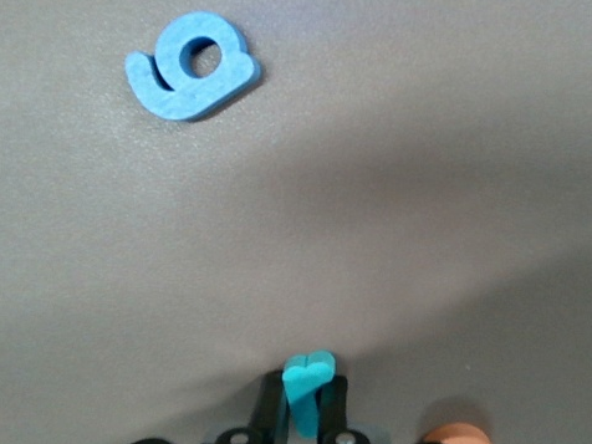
1. How far does the teal letter at (307, 386) lie from the point of view of this shot, in m? Digits only.
0.147
2. How far does the surface at (4, 418) lie from the point of view of this shot, in m? Digits only.
0.170
3. How far does the surface at (92, 215) lie from the point of view of this shot, in m? Digits only.
0.154
4. How far does the surface at (439, 367) lie from the point of view of this shot, in m? Digits only.
0.152
5. How far does the surface at (374, 76) lie from the point of view of this shot, in m? Digits only.
0.139
6. How far does the surface at (133, 374) lie from the point of view of this shot, in m? Digits only.
0.162
7. Guess how far the surface at (403, 427) is from the lens. Use m. Digits only.
0.157
8. Say the depth of the surface at (515, 147). Use m. Digits only.
0.138
